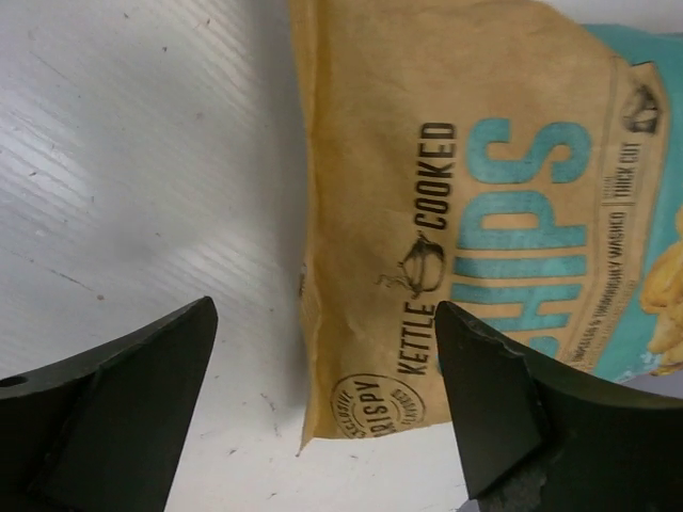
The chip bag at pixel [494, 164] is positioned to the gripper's right.
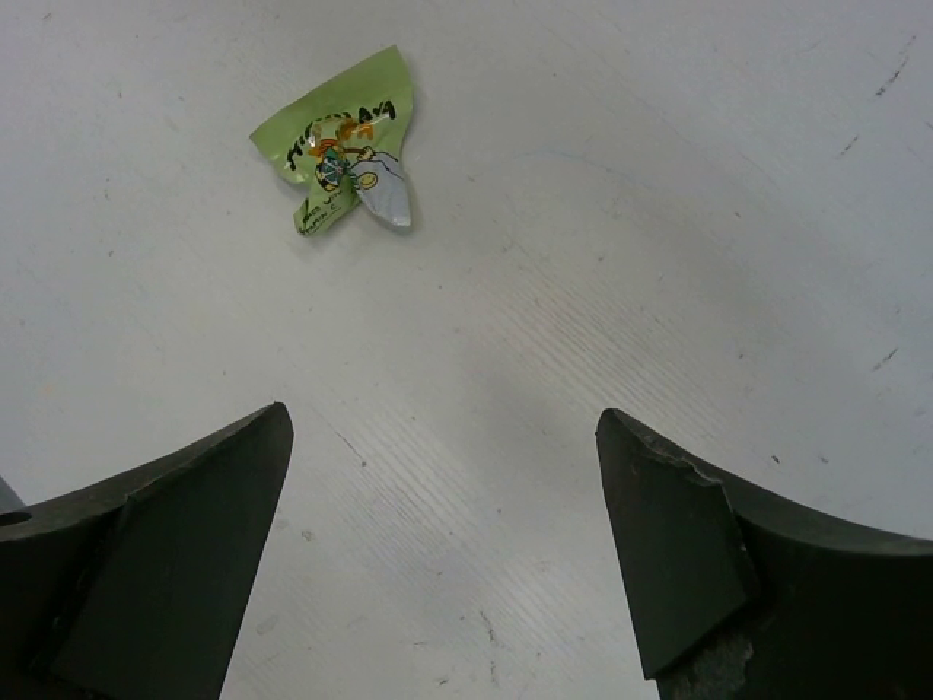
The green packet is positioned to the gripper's left.
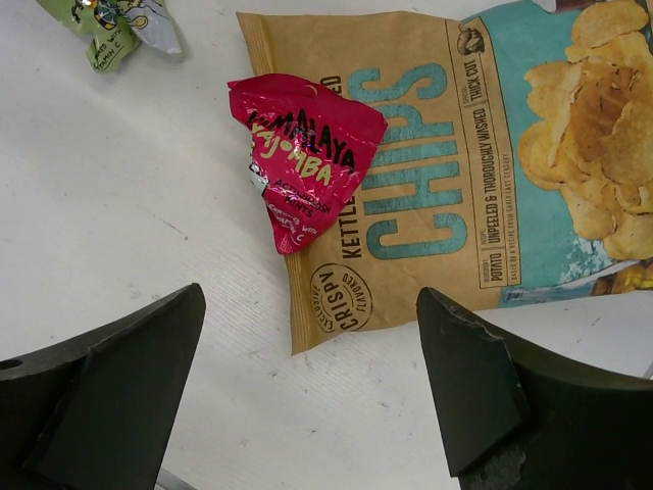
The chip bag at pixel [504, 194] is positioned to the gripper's right.
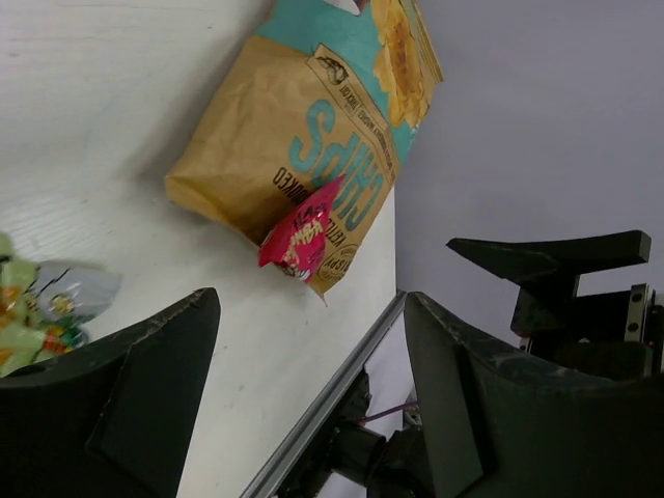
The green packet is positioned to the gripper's left.
